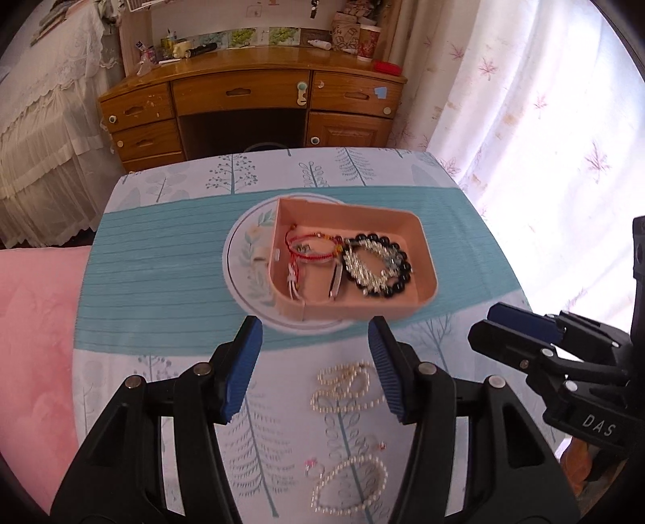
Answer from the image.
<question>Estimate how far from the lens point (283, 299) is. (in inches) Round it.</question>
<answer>9 inches.</answer>
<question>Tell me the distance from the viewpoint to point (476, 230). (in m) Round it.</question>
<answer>0.37 metres.</answer>
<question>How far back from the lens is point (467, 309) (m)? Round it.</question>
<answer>0.28 metres.</answer>
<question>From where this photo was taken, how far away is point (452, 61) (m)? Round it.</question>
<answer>0.48 metres.</answer>
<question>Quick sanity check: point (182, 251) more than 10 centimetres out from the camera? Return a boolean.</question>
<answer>True</answer>
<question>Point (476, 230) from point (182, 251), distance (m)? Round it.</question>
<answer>0.46 metres.</answer>
